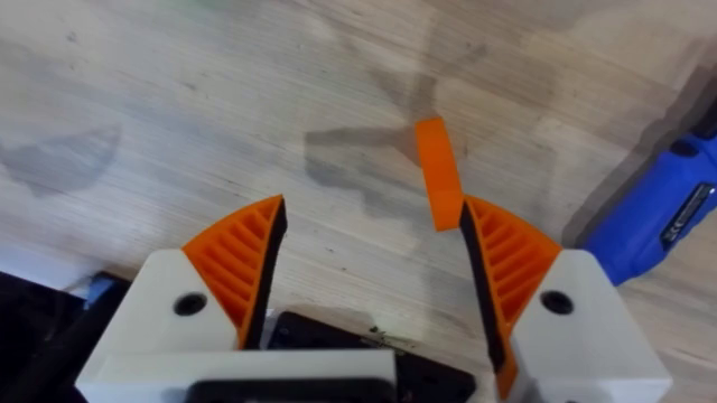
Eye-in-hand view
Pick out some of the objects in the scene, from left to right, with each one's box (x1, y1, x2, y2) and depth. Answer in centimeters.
1. orange rectangular block: [415, 118, 464, 231], 24.8 cm
2. blue power tool: [583, 104, 717, 285], 27.0 cm

